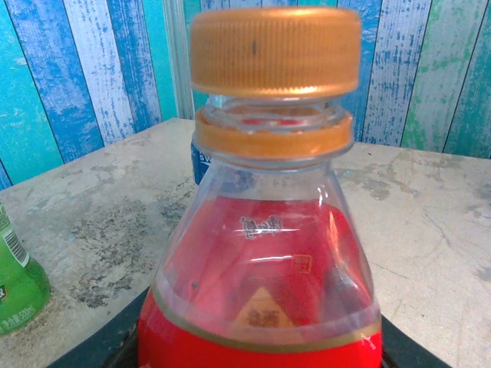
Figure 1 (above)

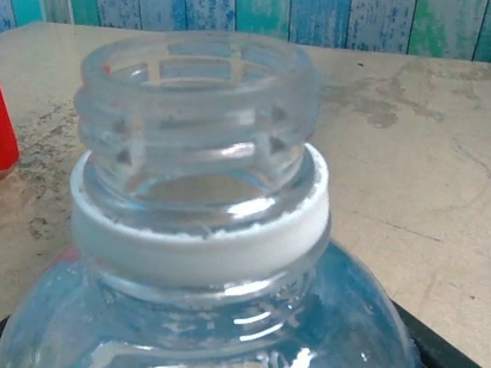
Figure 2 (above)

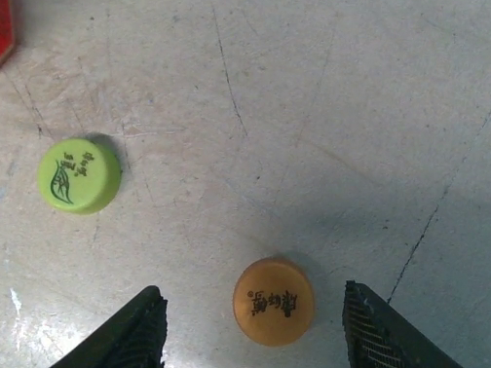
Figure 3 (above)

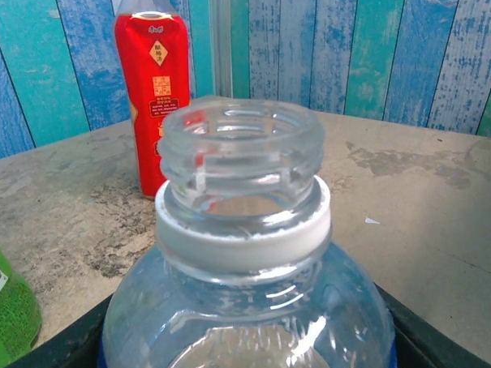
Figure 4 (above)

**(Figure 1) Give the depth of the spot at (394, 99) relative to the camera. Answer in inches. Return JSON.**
{"value_in": 23.9}

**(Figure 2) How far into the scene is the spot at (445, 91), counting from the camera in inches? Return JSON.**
{"value_in": 18.8}

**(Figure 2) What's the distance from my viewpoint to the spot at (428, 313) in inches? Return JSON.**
{"value_in": 9.1}

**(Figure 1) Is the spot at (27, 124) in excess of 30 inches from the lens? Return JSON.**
{"value": false}

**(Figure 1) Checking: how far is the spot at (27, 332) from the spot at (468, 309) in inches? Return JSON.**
{"value_in": 14.8}

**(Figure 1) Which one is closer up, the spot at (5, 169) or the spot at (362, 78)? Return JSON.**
{"value": "spot at (5, 169)"}

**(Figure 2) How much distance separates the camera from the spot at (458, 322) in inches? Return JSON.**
{"value_in": 8.9}

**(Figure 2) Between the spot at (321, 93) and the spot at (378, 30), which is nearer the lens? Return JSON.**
{"value": "spot at (321, 93)"}

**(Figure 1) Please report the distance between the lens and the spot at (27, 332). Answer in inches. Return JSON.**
{"value_in": 9.8}

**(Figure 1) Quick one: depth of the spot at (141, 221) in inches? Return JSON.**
{"value_in": 15.2}

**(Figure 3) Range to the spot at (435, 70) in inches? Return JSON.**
{"value_in": 6.0}

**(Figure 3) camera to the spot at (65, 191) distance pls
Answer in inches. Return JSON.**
{"value_in": 5.8}

